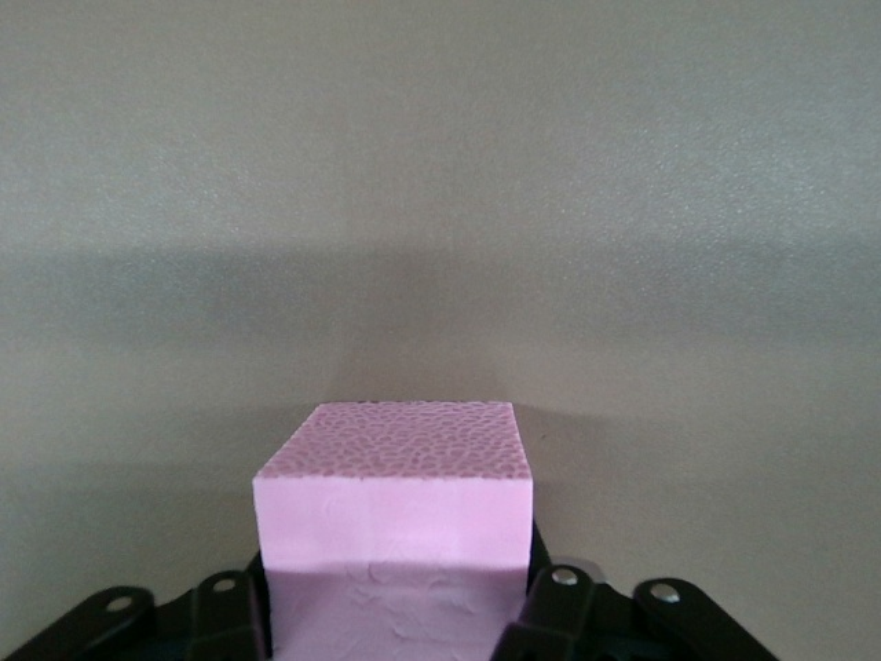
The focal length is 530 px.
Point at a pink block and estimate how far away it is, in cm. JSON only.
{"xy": [393, 503], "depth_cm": 11.0}
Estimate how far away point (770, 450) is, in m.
0.162
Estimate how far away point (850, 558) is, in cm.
16.6
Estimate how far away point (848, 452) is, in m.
0.160
